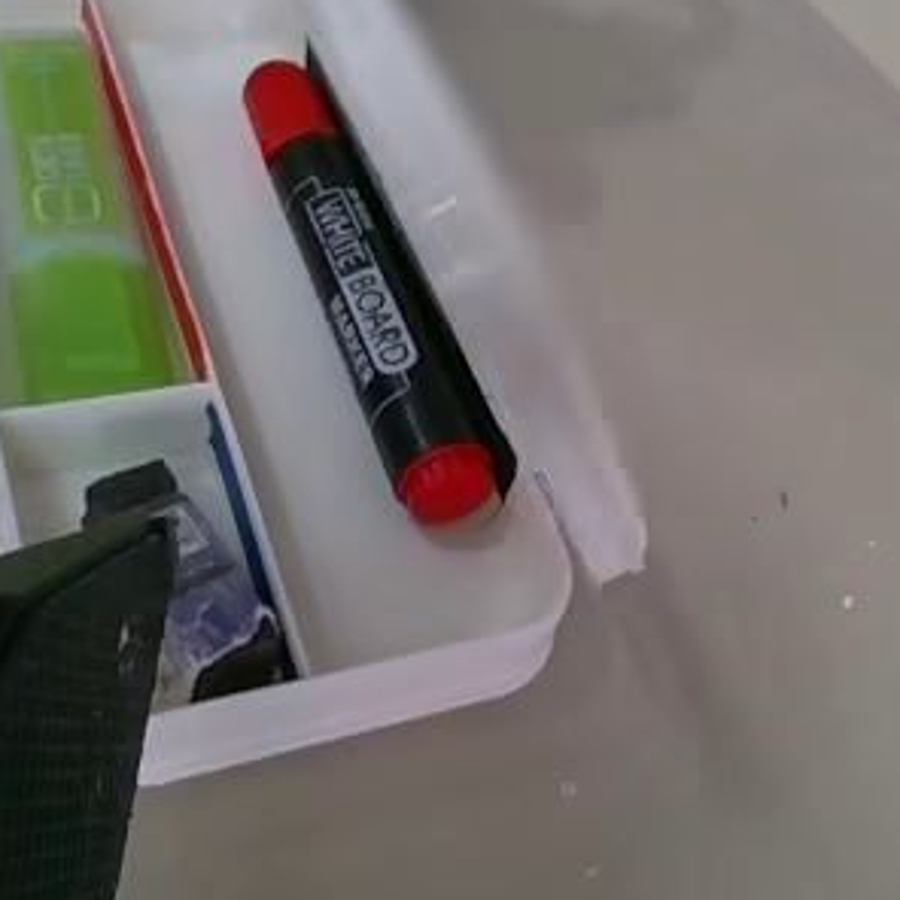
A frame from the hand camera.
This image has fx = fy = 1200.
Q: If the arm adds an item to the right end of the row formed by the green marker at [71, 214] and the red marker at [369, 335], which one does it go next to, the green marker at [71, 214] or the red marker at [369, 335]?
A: the red marker
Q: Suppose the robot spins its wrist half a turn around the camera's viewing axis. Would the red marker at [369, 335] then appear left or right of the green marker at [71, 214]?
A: left
